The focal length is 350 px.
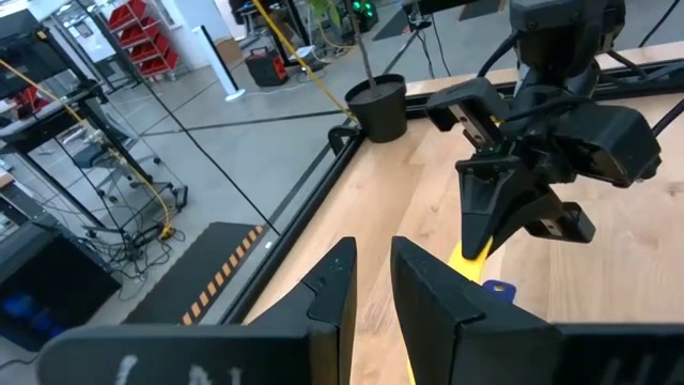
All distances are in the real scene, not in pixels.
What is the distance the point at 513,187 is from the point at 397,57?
137.08 inches

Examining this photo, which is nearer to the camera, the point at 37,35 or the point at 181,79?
the point at 37,35

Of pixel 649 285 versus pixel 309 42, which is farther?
pixel 309 42

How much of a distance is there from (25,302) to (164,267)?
66.4 cm

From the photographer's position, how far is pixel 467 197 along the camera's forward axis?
0.928 ft

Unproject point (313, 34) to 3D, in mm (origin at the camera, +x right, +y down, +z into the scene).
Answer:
(-415, -2152, 4613)

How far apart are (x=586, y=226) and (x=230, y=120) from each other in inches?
160.92

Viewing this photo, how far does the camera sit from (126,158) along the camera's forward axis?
2.79 m

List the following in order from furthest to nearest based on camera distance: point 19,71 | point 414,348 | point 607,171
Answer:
point 19,71
point 607,171
point 414,348

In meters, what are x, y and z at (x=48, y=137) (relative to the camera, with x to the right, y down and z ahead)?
(-1.916, -0.377, 2.216)

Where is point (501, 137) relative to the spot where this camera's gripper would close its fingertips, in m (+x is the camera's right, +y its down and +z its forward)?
(0.114, -0.065, 0.162)

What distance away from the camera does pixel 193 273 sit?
2023 millimetres

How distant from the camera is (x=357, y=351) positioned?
0.38 m

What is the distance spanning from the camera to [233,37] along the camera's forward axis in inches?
210.03

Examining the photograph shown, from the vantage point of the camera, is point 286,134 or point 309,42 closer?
point 286,134

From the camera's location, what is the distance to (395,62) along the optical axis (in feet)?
11.20

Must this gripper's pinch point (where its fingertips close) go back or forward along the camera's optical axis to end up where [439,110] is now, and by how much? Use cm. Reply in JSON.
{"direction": "forward", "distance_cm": 15.7}

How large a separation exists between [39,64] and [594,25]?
2.82 meters

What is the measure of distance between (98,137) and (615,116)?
332.7 centimetres

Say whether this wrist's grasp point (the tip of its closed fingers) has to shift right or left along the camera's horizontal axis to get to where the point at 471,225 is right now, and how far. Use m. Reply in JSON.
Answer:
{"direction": "right", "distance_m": 0.090}

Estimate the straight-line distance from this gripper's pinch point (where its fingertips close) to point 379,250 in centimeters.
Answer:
37.6

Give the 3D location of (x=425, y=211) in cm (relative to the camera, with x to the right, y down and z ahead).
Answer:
(11.9, 2.3, 50.7)

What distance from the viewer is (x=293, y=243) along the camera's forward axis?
54.8 cm

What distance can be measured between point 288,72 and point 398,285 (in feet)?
15.67

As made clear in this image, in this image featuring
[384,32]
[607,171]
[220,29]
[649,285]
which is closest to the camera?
[607,171]

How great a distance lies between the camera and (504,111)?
0.821ft

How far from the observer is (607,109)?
0.770 feet
